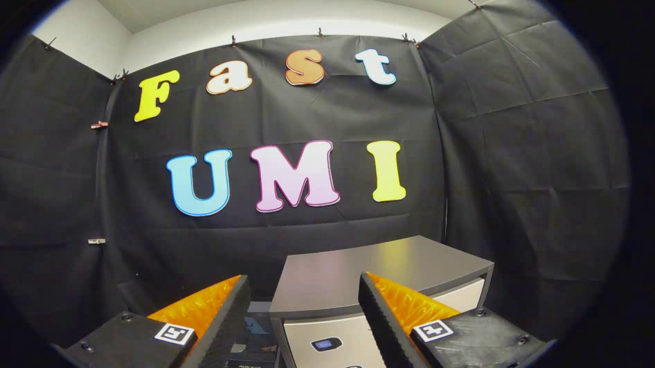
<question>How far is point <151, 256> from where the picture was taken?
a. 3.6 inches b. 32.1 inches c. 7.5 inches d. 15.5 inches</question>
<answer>b</answer>
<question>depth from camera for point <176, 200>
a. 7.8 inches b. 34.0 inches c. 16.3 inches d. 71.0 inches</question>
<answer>b</answer>
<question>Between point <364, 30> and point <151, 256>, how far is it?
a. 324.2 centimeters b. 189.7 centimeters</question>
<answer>b</answer>
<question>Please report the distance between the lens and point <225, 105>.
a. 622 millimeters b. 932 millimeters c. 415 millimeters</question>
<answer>b</answer>
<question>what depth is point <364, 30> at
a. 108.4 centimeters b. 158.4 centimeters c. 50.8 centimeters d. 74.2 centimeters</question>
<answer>a</answer>
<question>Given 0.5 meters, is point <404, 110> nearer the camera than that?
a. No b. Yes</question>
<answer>a</answer>
